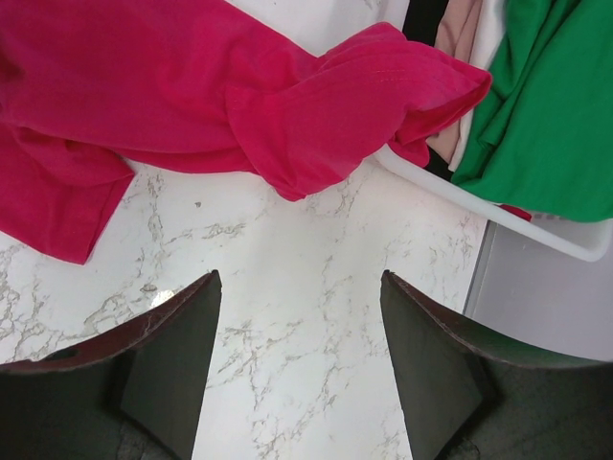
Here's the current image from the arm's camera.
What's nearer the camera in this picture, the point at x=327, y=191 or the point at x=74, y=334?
The point at x=74, y=334.

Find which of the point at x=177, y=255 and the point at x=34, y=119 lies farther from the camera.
The farther one is the point at x=177, y=255.

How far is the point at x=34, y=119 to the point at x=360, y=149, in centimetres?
About 21.2 centimeters, straight-line.

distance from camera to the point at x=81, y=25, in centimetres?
24.9 centimeters.

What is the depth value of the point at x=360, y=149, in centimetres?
Somewhere near 27.4 centimeters.

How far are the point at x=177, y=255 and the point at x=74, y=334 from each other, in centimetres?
approx 9.8 centimeters

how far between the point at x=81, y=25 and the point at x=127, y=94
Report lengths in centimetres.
They're about 4.9 centimeters apart.

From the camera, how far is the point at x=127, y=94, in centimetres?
Its depth is about 27.4 centimeters.

